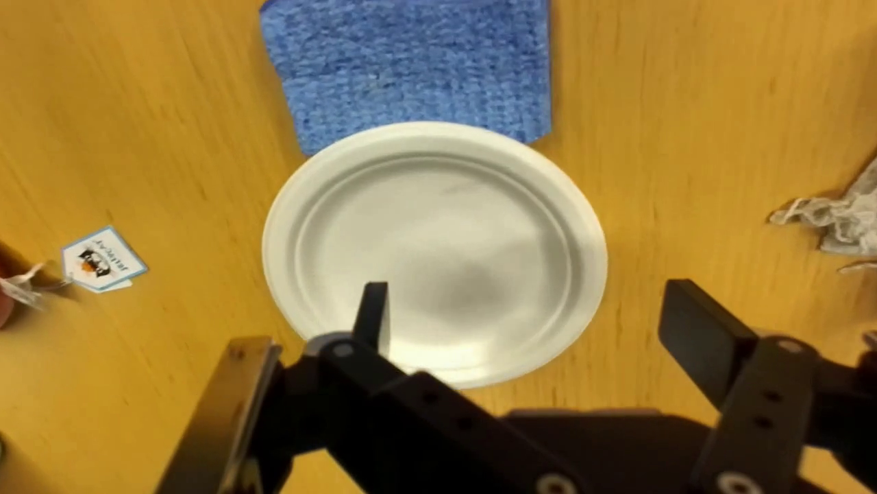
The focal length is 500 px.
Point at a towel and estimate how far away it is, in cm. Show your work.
Position in the image: (385, 62)
Edge pixels: (280, 77), (549, 69)
Apparent size = √((549 - 280)² + (77 - 69)²) = 269 px
Real size ≈ 11.0 cm
Distance = focal length × real size / apparent size = 500 × 11.0 / 269 = 20.4 cm
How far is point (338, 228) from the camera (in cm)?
26.1
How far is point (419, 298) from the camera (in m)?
0.28
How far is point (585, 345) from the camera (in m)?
0.29
